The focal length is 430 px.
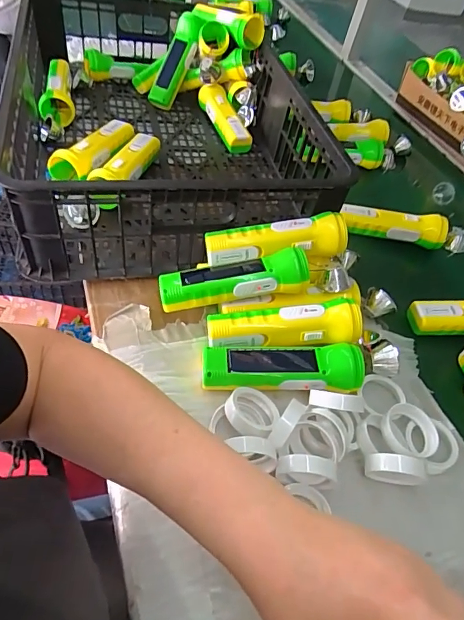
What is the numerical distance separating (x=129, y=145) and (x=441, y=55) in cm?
52.4

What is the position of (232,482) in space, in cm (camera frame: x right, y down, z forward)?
(0.0, 9.7, 24.4)

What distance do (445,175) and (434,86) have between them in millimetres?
152

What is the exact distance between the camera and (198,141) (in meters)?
0.687

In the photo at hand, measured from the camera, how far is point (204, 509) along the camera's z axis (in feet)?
0.763

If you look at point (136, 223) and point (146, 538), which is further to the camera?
point (136, 223)

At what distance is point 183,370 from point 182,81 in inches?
19.87

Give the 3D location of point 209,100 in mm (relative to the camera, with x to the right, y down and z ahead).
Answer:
(-36, -329, 678)

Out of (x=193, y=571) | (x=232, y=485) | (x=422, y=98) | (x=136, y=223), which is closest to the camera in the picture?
(x=232, y=485)

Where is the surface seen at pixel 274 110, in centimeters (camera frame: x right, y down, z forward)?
(6.6, -31.1, 67.1)

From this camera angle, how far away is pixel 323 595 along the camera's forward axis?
0.631ft

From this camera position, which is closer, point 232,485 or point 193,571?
point 232,485

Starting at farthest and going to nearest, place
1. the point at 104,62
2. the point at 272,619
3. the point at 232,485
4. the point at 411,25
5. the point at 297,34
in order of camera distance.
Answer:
the point at 411,25 > the point at 297,34 > the point at 104,62 > the point at 232,485 > the point at 272,619

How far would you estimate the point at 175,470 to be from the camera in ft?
0.815

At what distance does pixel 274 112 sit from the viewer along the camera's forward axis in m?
0.671

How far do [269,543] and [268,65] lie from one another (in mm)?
629

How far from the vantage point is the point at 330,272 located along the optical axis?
0.468m

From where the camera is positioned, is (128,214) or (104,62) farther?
(104,62)

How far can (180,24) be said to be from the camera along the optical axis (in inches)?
24.92

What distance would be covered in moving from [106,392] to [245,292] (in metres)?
0.214

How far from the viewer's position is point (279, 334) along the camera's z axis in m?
0.445

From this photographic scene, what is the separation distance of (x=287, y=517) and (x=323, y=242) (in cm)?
32.0

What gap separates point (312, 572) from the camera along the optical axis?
0.199 meters
